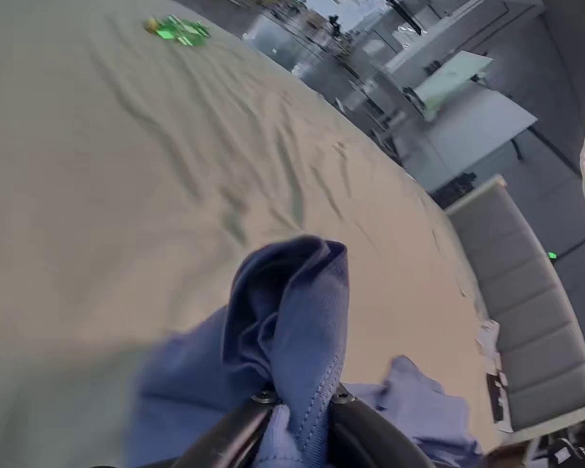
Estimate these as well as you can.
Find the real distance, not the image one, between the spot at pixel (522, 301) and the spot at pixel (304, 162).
Approximately 1002 mm
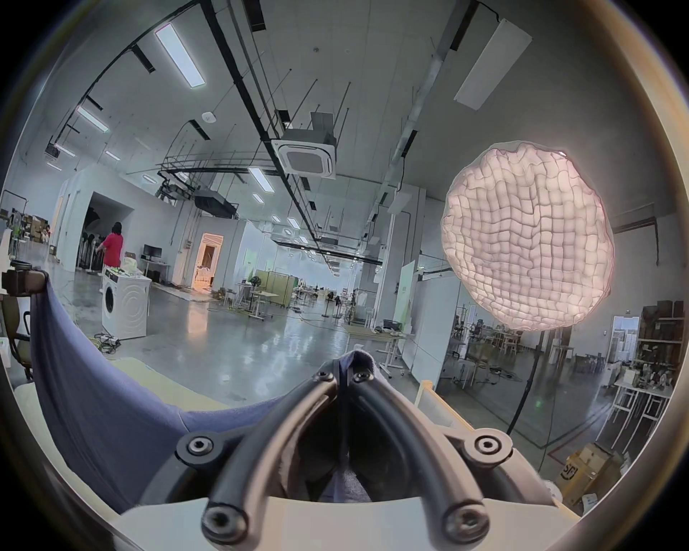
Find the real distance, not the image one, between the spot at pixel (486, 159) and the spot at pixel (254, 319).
Approximately 5697 mm
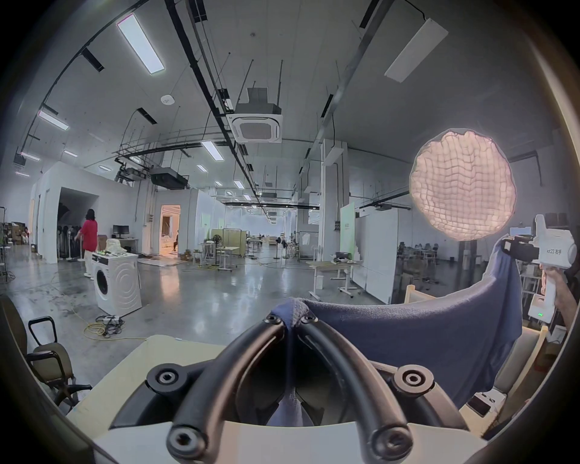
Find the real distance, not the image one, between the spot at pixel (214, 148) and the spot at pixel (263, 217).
Approximately 3647 mm
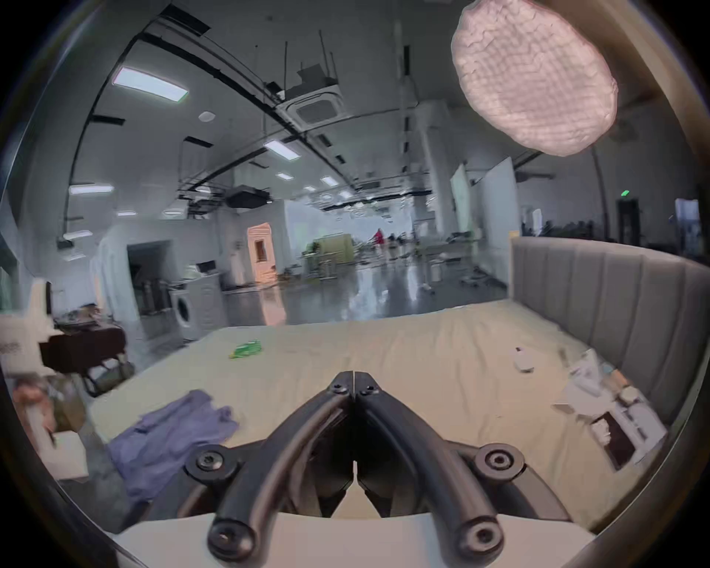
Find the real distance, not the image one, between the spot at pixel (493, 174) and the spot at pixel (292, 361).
Approximately 3420 mm
